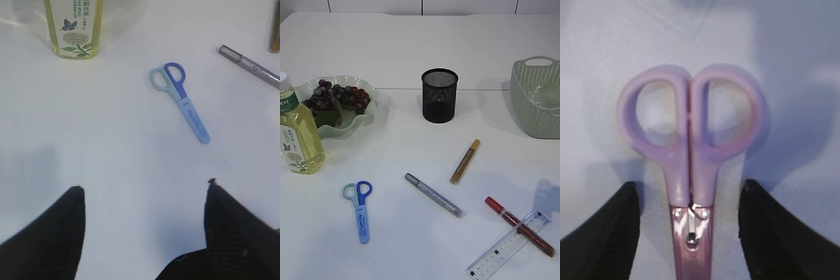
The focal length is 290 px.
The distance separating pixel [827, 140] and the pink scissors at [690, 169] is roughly 0.053 m.
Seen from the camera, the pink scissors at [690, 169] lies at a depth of 0.113 m.
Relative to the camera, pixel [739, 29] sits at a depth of 0.098 m.
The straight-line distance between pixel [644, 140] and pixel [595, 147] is 0.021 m.
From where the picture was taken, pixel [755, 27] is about 0.097 m away.
